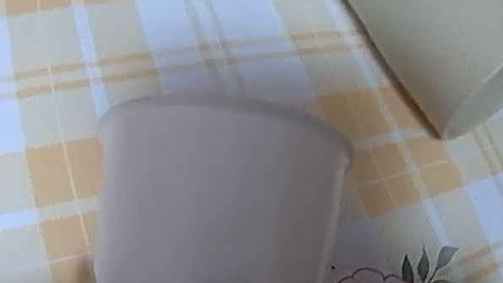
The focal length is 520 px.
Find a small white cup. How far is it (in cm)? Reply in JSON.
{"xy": [219, 202], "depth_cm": 9.9}
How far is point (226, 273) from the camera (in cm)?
9.7
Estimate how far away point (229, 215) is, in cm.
9.9
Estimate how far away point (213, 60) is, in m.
0.19
